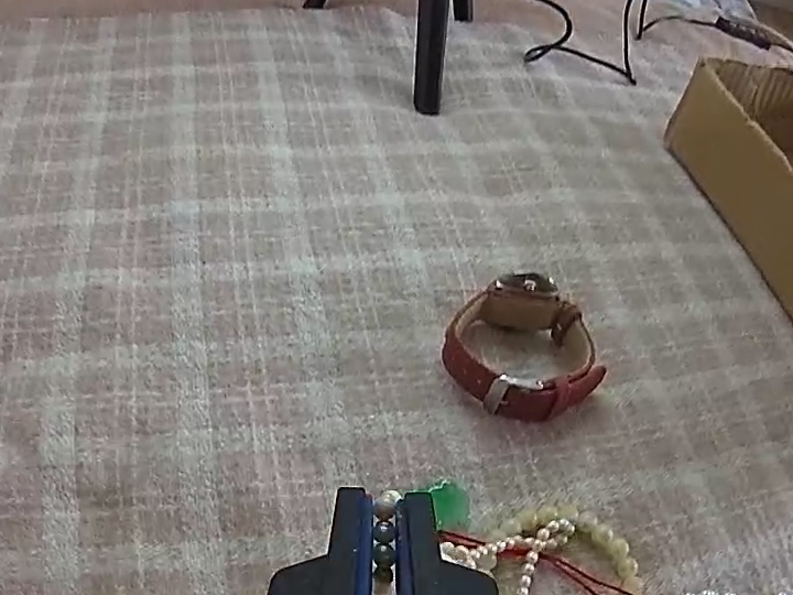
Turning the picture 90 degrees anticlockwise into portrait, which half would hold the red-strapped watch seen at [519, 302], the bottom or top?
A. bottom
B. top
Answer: B
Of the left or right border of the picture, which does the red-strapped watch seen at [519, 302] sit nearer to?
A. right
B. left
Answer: A
